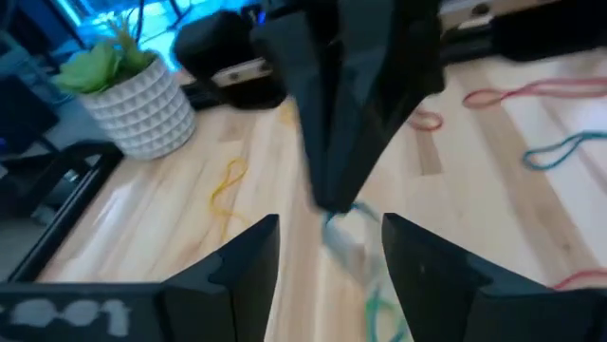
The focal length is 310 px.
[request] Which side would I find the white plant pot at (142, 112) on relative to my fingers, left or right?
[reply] left
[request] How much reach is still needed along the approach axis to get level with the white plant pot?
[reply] around 34.9 centimetres
